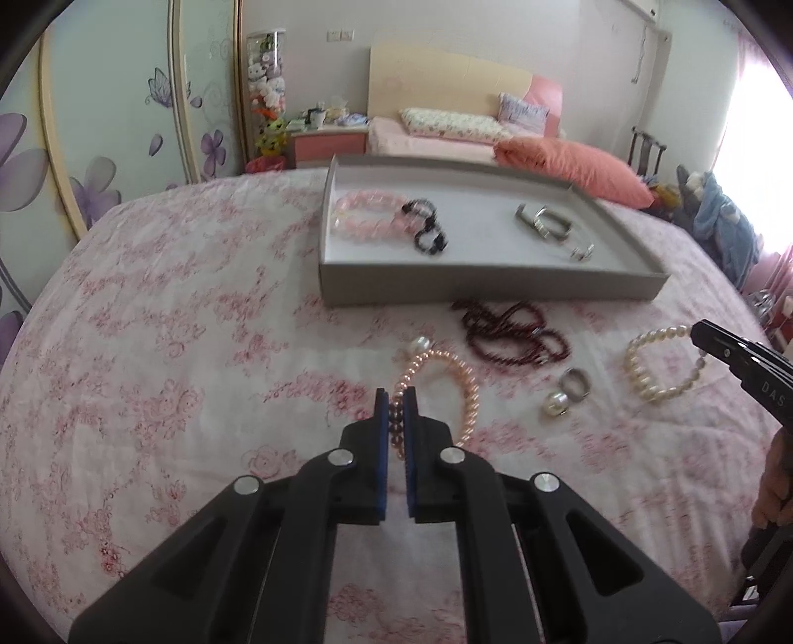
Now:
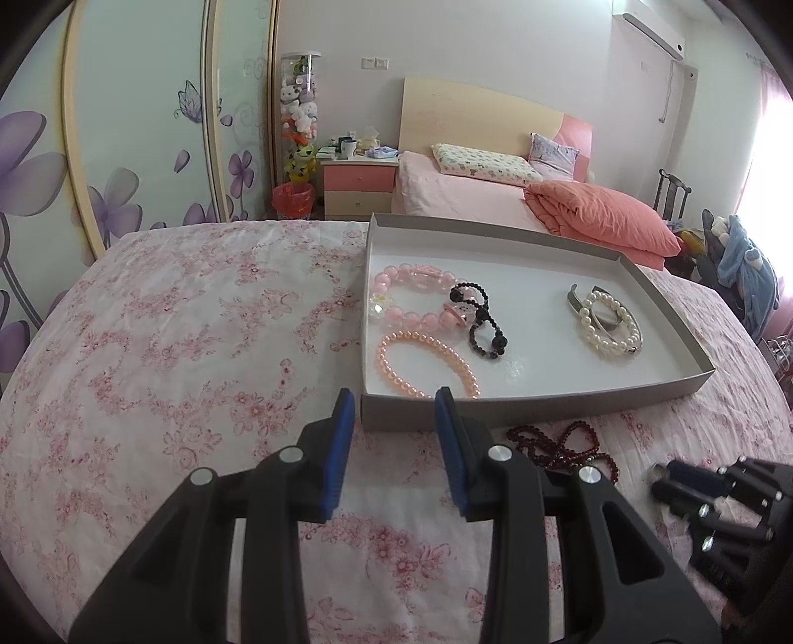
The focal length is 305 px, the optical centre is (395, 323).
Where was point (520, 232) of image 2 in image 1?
[471, 165]
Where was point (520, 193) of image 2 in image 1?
[489, 151]
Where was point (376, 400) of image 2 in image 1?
[332, 267]
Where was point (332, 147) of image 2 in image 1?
[302, 119]
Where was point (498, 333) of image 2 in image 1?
[440, 234]
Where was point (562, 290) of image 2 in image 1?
[512, 209]
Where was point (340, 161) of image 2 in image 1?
[310, 132]
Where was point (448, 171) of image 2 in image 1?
[417, 133]
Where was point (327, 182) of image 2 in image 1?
[298, 152]
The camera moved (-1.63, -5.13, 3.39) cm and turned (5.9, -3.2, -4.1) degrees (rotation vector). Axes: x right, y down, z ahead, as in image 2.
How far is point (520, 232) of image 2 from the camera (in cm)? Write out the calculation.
Match in image 1: (471, 165)
Lens distortion: too large to triangulate
Estimated depth ~ 29.9 cm
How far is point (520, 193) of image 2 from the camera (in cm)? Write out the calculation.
Match in image 1: (489, 151)
Lens distortion: too large to triangulate
Estimated depth ~ 146.6 cm
